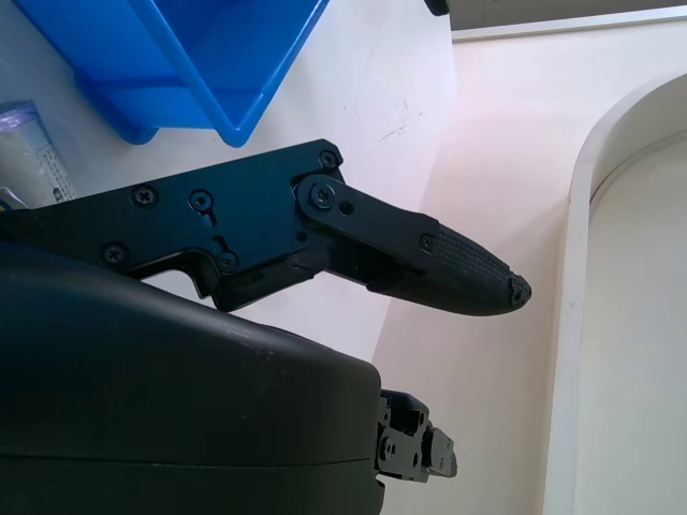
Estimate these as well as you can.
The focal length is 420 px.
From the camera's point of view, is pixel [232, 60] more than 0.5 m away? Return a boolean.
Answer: false
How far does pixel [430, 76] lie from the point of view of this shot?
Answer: 0.715 m
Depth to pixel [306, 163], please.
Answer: 0.092 m
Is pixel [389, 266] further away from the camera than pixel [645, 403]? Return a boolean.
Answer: false
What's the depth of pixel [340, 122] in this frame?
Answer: 0.461 m
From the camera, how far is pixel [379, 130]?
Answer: 0.557 m
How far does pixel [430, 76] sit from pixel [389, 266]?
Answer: 0.701 m
